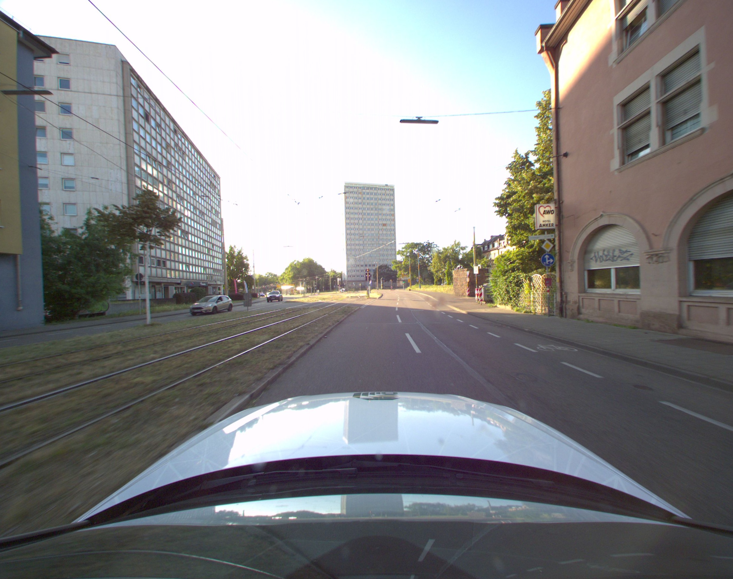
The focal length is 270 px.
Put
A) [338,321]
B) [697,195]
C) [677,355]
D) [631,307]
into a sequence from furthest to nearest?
[338,321] > [631,307] > [697,195] > [677,355]

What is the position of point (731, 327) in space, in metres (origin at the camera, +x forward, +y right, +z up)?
(6.40, 8.39, -0.90)

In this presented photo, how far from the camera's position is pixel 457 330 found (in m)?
10.3

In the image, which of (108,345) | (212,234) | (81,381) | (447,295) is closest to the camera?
(81,381)

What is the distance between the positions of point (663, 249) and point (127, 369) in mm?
13301

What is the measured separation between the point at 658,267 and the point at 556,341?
364 cm

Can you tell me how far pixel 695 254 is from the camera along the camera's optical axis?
23.8 feet

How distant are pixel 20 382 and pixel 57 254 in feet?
62.8

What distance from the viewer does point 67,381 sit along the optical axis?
4424 mm

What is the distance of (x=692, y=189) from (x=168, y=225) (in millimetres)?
18136

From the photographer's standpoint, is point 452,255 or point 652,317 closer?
point 652,317

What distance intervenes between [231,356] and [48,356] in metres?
4.82

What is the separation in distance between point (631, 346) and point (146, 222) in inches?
664

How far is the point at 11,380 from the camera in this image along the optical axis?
4733mm

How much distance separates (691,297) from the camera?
7.15m

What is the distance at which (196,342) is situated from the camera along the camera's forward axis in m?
7.88

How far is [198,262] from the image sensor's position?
55.6 meters

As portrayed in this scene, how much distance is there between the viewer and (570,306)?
1164 cm

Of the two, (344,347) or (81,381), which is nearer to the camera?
(81,381)

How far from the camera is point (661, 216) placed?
308 inches

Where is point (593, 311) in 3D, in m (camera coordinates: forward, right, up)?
(10.51, 8.49, -0.90)

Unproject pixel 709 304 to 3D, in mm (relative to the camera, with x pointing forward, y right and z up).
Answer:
(6828, 8403, -418)

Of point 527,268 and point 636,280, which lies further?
point 527,268
